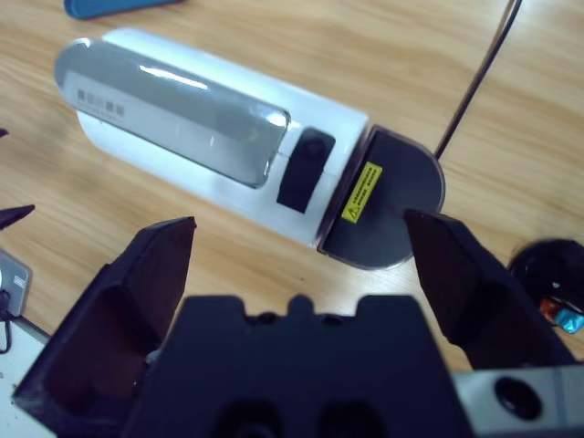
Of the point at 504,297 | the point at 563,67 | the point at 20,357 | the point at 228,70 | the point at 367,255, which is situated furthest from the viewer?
the point at 20,357

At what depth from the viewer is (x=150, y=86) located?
17.2 cm

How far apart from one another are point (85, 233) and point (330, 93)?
1.475 feet

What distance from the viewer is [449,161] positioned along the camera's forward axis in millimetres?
347

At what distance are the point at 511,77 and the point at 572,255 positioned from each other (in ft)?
0.759

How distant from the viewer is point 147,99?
173 millimetres

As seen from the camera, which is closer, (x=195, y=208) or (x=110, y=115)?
(x=110, y=115)

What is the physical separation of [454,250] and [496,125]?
34.6 centimetres

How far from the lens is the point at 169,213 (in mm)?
420

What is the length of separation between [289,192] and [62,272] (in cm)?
51.3

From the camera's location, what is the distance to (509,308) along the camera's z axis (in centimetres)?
6.8

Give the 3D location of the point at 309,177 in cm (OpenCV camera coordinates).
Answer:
(0.6, -3.1, 15.7)

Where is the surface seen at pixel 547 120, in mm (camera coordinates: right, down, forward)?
(304, -136, 323)

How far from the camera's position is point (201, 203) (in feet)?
1.345

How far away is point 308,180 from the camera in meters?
0.157

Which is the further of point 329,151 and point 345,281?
point 345,281

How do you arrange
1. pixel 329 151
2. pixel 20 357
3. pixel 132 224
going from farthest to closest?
pixel 20 357 > pixel 132 224 > pixel 329 151

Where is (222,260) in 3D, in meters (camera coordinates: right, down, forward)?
(-0.117, 0.044, 0.410)

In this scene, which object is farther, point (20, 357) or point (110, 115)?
point (20, 357)

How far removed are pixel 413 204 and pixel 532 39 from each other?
0.320m

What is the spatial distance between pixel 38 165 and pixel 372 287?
58.8cm

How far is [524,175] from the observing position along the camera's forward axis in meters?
0.333

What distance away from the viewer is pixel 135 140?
0.185 m
